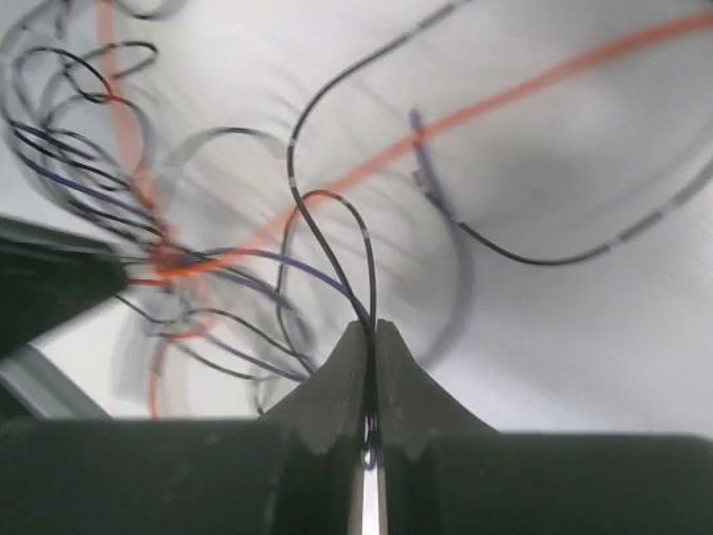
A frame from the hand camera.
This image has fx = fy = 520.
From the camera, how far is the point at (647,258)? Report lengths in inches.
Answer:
5.0 inches.
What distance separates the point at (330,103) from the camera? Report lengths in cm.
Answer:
Close to 15.4 centimeters.
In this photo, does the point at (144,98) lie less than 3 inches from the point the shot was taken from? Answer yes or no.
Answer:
no
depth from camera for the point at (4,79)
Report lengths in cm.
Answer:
21.5 centimeters from the camera.
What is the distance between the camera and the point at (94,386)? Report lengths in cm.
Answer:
Roughly 25.5 centimeters.
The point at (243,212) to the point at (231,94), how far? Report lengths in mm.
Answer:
The distance is about 39 millimeters.
